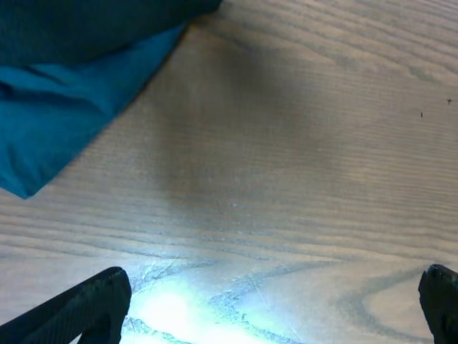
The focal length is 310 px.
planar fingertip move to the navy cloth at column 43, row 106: 142 mm to the left, 26 mm up.
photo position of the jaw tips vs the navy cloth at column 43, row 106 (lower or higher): Lower.
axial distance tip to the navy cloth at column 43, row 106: 116 mm.
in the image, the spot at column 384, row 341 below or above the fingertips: Below.
